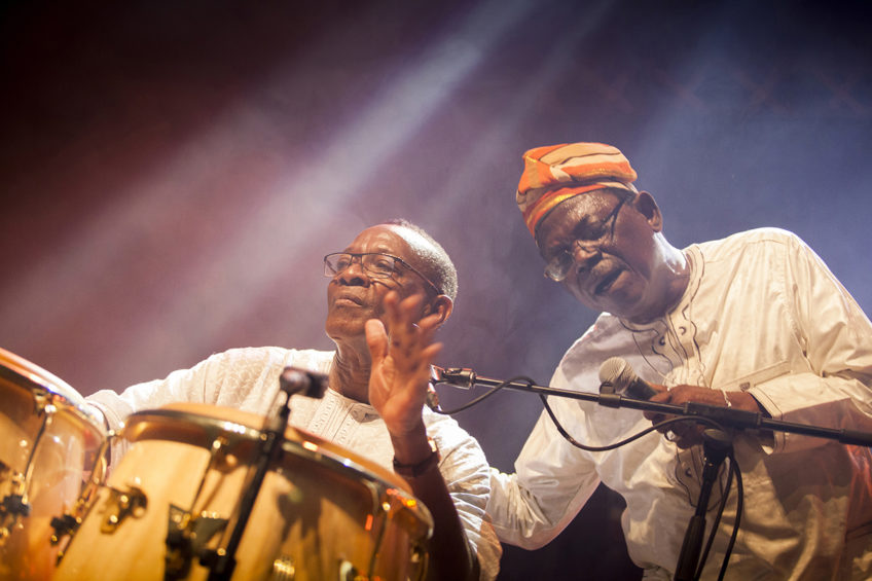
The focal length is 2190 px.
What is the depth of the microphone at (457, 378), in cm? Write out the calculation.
Edge pixels: (432, 376), (475, 379)
Physical size across the line of sight ≈ 5.7 cm
Size in pixels = √((475 − 432)² + (379 − 376)²) = 43 px
Depth = focal length × physical size / size in pixels = 2190 × 5.7 / 43 = 290.3 cm
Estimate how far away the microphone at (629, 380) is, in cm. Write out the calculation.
Edge pixels: (599, 367), (655, 393)
Physical size across the line of sight ≈ 8.1 cm
Size in pixels = √((655 − 599)² + (393 − 367)²) = 62 px
Depth = focal length × physical size / size in pixels = 2190 × 8.1 / 62 = 286.1 cm
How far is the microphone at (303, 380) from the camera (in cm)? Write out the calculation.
Edge pixels: (279, 379), (327, 386)
Physical size across the line of sight ≈ 4.9 cm
Size in pixels = √((327 − 279)² + (386 − 379)²) = 49 px
Depth = focal length × physical size / size in pixels = 2190 × 4.9 / 49 = 219.0 cm
